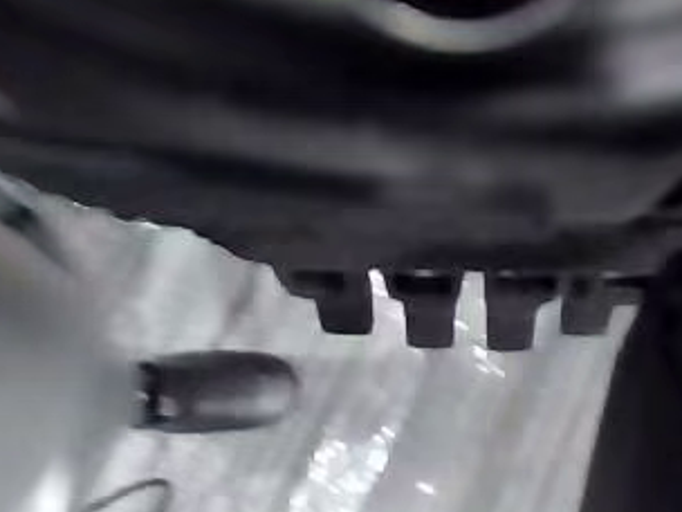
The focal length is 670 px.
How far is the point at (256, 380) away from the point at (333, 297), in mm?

390 millimetres.

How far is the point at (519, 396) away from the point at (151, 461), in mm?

341 millimetres.

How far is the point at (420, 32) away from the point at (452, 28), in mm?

2 millimetres.

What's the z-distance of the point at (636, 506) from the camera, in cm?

5.4 centimetres.

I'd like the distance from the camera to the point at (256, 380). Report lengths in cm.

48.4 centimetres.

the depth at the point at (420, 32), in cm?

4.8 centimetres.

